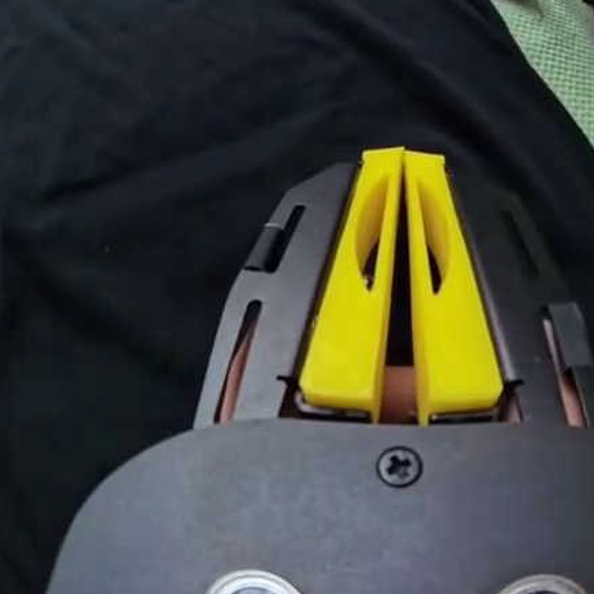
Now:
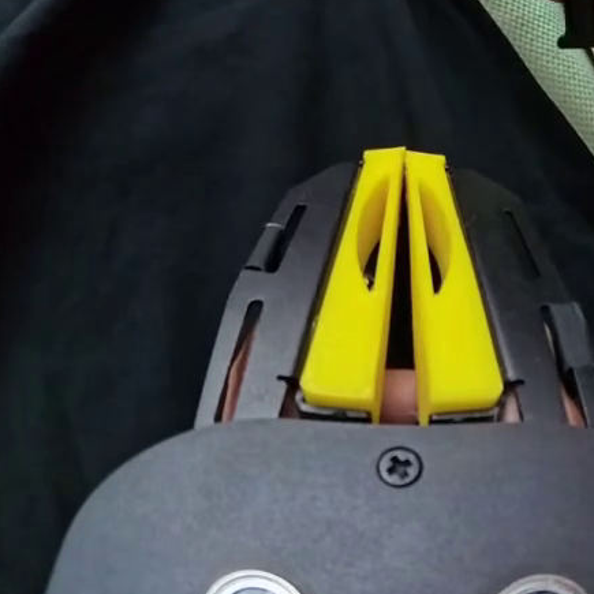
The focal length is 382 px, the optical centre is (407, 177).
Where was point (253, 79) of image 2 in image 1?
[295, 108]
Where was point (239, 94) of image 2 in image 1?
[283, 121]
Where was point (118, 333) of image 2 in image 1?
[168, 317]
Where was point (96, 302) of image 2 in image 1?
[152, 290]
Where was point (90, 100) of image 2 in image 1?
[156, 127]
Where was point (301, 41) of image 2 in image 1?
[338, 73]
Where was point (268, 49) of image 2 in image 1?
[309, 82]
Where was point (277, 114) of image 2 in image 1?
[317, 136]
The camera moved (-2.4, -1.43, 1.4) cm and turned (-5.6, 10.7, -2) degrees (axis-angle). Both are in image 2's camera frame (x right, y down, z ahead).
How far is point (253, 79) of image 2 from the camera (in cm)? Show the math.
In image 1: (295, 108)
Lens distortion: too large to triangulate
Depth ≈ 18.1 cm
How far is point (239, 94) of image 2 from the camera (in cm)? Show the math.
In image 1: (283, 121)
Lens distortion: too large to triangulate
Depth ≈ 17.5 cm
